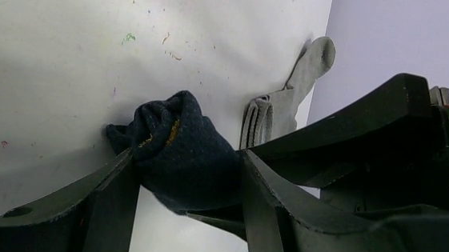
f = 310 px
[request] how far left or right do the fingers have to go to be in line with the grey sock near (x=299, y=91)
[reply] Roughly 0.15 m right.
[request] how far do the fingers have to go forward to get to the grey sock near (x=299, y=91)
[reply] The grey sock near (x=299, y=91): 0.26 m.
